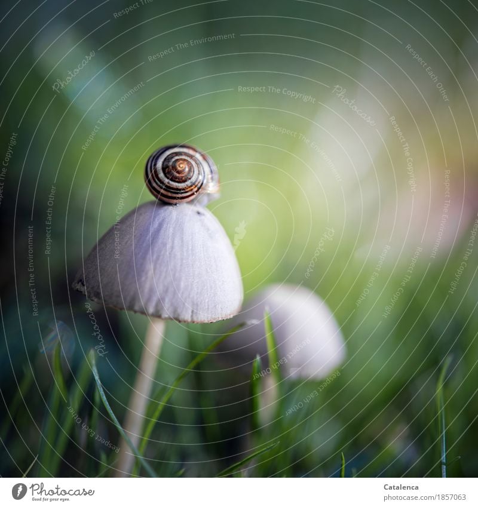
<question>The brown striped snail shell at (181,175) — how wide is it in reality? Measure in millimeters. Digits only.</question>
<answer>15</answer>
<question>Width of the mushroom stem at (140,394) please. Measure in millimeters. Digits only.</question>
<answer>4</answer>
<question>I want to know how far the mushroom stem at (140,394) is from the camera. Measure in millimeters. Digits only.</question>
<answer>143</answer>
